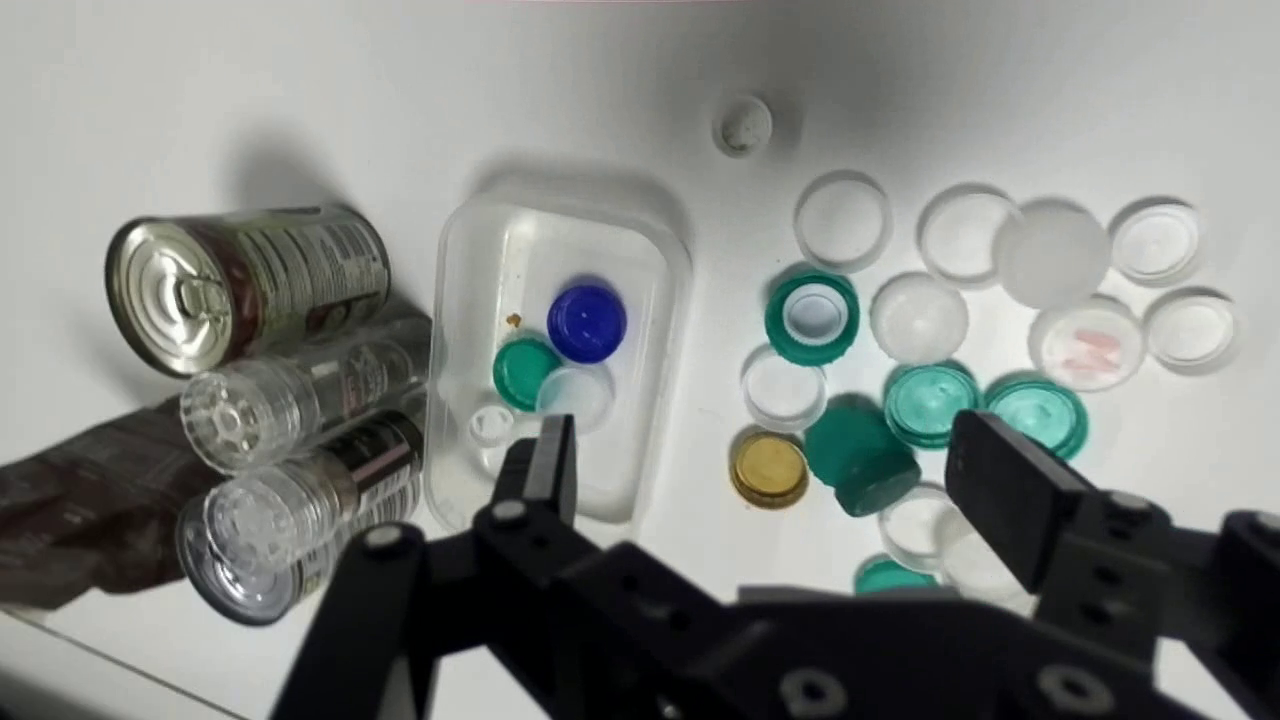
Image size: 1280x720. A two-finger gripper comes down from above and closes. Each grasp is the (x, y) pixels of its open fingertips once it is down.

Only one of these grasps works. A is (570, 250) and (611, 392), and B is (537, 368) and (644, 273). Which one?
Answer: A

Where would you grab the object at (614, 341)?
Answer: [[560, 269], [620, 372]]

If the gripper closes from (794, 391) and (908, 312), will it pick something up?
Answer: No

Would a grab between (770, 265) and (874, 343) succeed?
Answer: Yes

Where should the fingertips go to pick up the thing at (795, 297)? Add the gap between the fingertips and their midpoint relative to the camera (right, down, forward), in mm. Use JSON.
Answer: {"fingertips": [[749, 291], [880, 336]], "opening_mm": 62, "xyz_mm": [84, -21, 312]}

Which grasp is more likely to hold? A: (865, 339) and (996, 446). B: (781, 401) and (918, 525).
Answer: B

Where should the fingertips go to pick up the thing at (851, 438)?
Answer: [[806, 396], [926, 501]]

